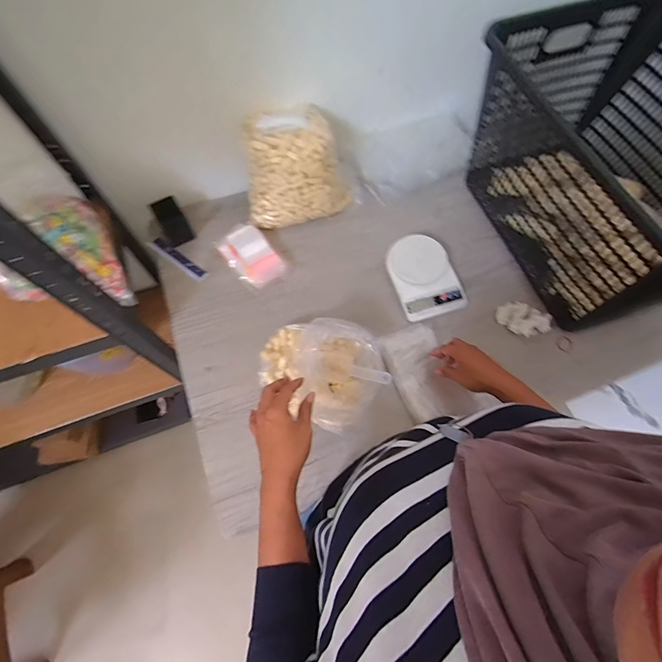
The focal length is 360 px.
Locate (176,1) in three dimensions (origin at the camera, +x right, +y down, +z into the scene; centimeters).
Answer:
(-25.4, -54.0, 59.8)

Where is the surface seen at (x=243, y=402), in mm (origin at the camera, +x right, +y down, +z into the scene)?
(-168, 137, 698)

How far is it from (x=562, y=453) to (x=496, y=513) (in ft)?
0.262

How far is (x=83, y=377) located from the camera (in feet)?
3.154

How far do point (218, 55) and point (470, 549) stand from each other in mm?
820

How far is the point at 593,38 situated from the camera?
78.5 centimetres

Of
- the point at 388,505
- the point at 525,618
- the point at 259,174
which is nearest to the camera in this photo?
the point at 525,618

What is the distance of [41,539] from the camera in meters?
1.467

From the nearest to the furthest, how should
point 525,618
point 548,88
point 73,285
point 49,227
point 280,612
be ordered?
point 525,618
point 280,612
point 73,285
point 49,227
point 548,88

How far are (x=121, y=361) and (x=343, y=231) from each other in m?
0.662

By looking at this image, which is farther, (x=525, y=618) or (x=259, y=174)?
(x=259, y=174)

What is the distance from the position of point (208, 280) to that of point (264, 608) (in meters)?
0.595

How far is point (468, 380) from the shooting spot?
601mm

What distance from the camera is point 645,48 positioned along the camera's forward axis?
0.807 metres

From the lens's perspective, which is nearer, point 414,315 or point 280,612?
point 280,612

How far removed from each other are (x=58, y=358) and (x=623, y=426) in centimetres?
154.2

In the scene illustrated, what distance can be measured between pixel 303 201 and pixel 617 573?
27.96 inches

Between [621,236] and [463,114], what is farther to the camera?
[463,114]

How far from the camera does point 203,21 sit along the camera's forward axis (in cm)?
61.8

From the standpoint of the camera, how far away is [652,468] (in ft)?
0.760

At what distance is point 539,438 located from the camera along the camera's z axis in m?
0.276

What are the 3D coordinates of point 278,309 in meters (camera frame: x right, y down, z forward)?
(-0.111, -0.045, 0.775)

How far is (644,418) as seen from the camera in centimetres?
108.1
